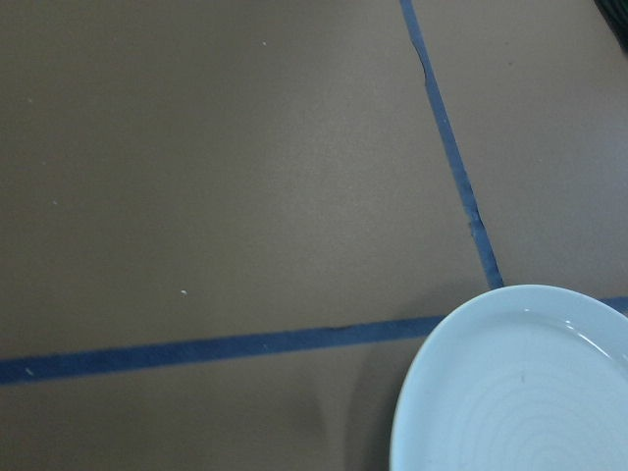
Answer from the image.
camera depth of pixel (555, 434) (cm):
22.3
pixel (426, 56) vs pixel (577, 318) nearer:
pixel (577, 318)
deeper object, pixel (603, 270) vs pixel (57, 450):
pixel (603, 270)
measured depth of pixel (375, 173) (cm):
26.4
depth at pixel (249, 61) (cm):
27.4
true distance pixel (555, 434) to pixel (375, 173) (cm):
16.3
